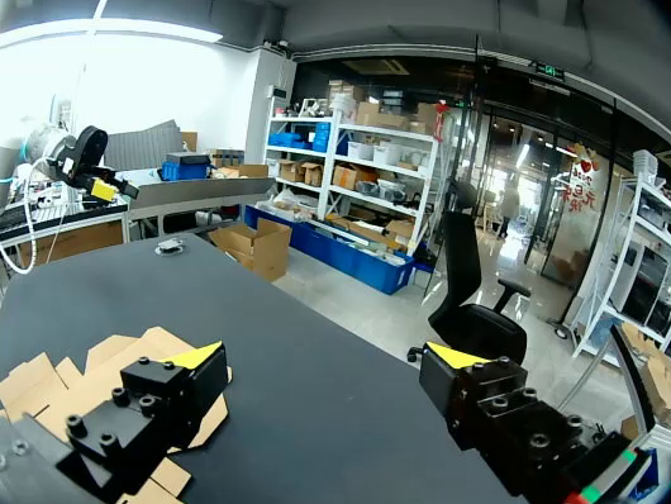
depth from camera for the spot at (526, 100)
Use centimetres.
roughly 258.3 cm
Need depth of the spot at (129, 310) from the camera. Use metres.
roughly 0.414 m
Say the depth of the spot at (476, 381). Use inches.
roughly 2.7 in
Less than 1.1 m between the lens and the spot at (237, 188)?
nope
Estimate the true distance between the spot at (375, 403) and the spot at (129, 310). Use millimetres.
roughly 496 mm
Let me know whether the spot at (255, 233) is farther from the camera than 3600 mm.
nope
